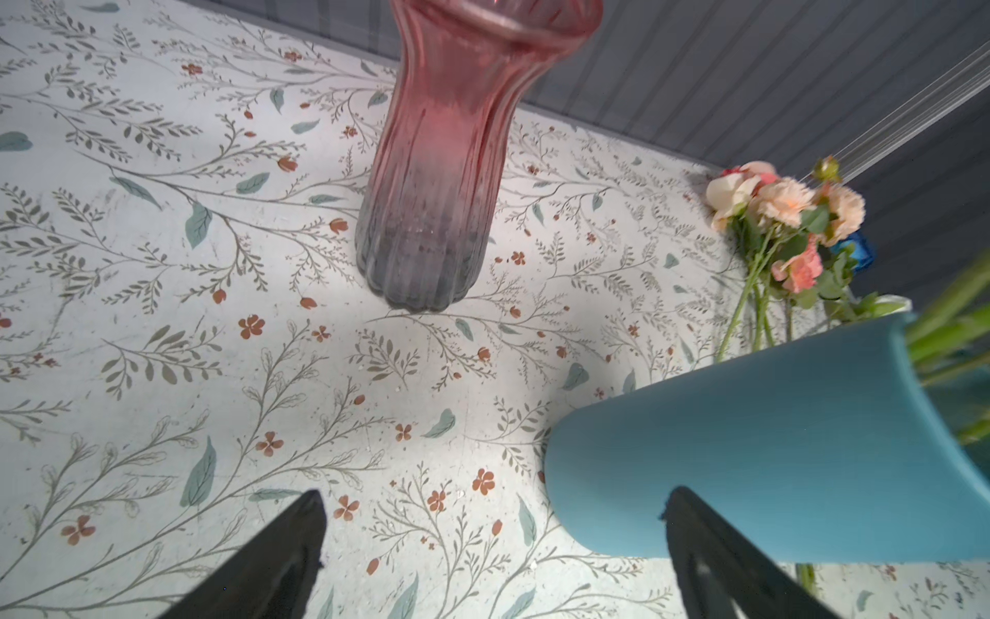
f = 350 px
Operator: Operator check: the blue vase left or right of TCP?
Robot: The side of the gripper that the blue vase is on is the right.
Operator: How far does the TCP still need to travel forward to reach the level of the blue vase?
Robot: Depth-wise, along the approach, the blue vase lies in front of the fingers by 0.026 m.
